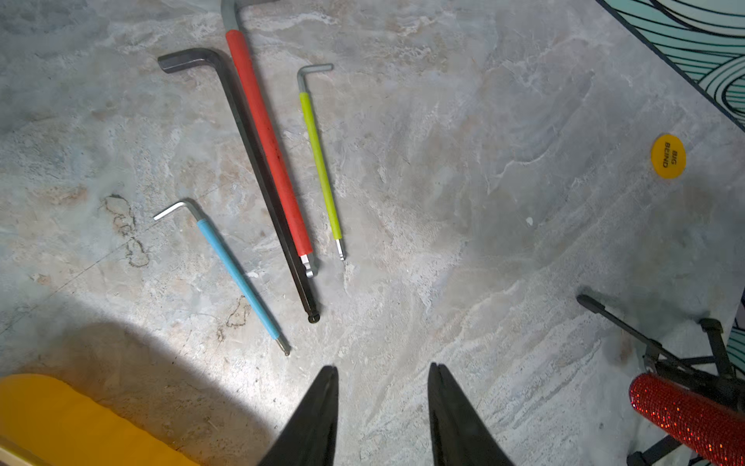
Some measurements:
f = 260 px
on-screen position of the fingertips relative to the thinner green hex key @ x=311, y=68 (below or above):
below
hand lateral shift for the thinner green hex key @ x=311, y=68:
5.9 cm left
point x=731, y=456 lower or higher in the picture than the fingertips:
lower
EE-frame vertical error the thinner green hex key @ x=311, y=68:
10.4 cm up
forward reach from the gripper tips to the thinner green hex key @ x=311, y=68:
19.9 cm
